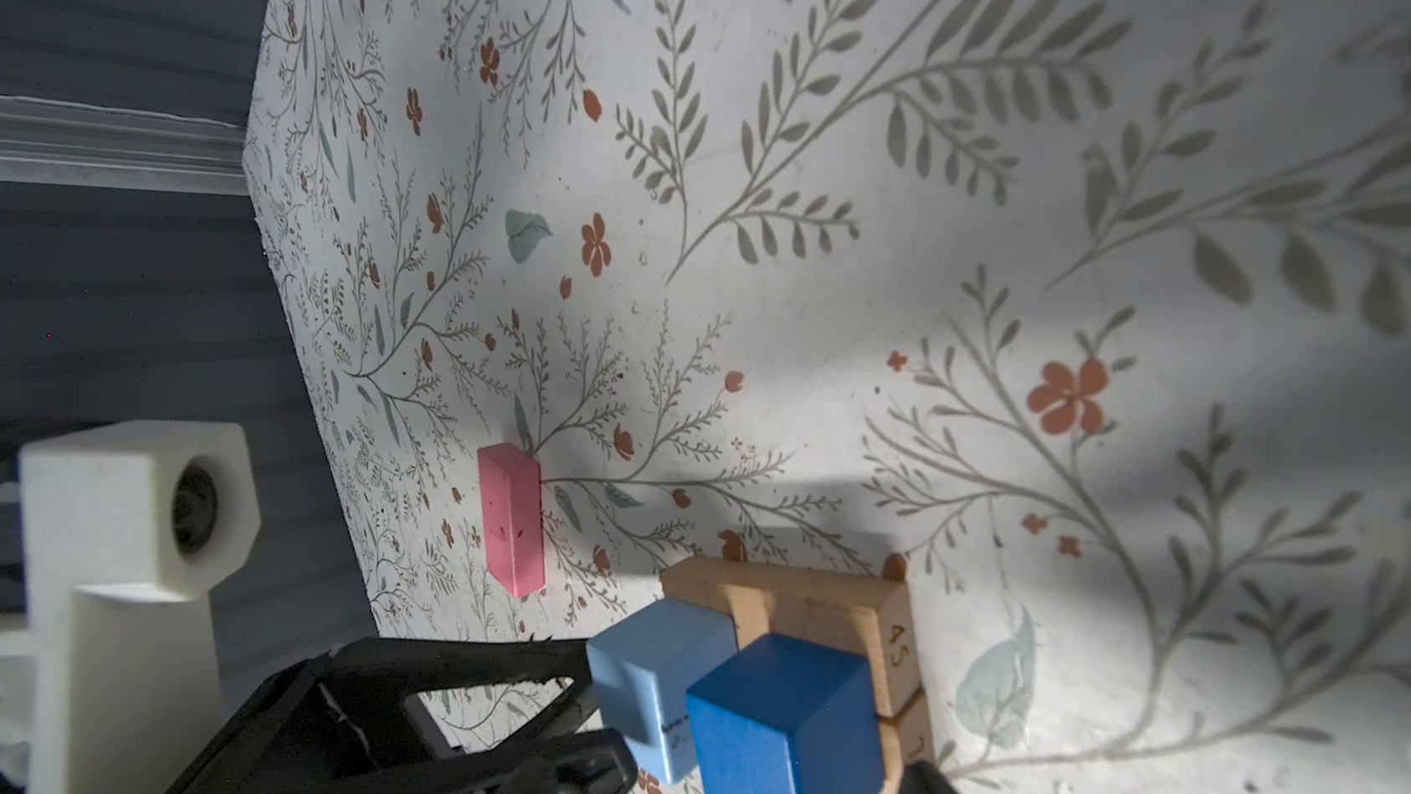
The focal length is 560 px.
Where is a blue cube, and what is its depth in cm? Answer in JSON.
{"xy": [782, 710], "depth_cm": 11.1}
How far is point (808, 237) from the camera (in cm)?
12.7
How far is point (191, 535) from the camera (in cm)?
12.2
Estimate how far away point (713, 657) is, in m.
0.146
